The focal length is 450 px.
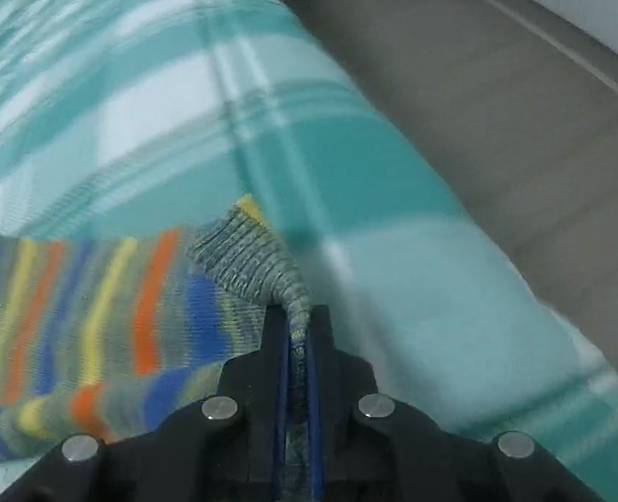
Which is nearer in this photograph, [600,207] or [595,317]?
[595,317]

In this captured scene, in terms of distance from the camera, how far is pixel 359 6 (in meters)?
1.15

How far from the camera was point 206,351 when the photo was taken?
5.82 inches

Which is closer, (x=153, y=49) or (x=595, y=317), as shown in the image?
(x=153, y=49)

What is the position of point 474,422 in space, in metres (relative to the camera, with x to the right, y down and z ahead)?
(0.048, 0.051, 0.118)

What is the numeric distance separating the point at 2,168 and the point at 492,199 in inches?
26.64

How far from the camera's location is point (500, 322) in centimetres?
13.5

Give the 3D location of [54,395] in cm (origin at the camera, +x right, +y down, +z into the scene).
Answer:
(-10.3, 6.2, 15.7)

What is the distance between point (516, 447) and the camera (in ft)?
0.22

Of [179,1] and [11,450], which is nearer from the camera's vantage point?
[11,450]

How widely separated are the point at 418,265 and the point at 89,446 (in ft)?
0.37

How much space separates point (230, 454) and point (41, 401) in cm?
12.8

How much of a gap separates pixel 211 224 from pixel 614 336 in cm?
58.4

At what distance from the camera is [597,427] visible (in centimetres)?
11.6

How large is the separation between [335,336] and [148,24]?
1.038 feet

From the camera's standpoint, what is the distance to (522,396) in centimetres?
12.2

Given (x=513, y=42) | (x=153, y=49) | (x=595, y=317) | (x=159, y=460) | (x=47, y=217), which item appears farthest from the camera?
(x=513, y=42)

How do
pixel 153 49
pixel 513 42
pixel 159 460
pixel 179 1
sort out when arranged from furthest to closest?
pixel 513 42 → pixel 179 1 → pixel 153 49 → pixel 159 460

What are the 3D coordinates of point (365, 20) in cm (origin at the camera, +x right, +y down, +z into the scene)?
(16.0, -61.9, 109.7)

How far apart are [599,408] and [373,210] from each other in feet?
0.36

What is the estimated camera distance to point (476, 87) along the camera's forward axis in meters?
0.83

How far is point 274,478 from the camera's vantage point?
0.228 ft

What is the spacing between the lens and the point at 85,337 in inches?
6.68
